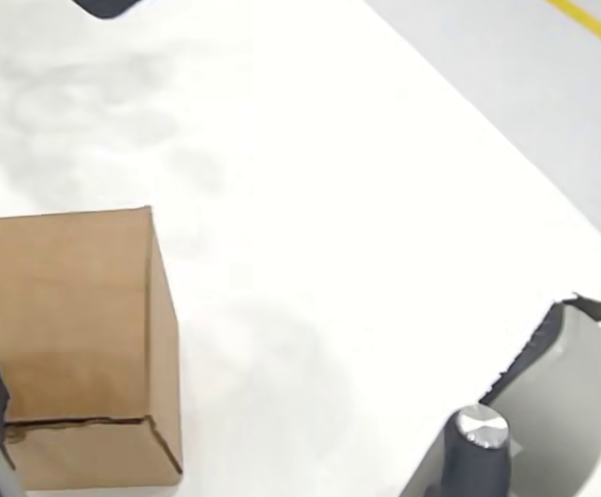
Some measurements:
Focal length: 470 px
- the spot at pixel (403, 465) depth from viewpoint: 19.6 cm
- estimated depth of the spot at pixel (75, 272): 14.9 cm
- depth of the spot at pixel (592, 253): 27.4 cm
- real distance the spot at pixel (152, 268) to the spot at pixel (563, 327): 12.3 cm
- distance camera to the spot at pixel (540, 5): 179.2 cm
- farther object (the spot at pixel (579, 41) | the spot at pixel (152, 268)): The spot at pixel (579, 41)
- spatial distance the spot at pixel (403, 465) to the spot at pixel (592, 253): 16.5 cm
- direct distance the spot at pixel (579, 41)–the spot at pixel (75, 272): 192.5 cm
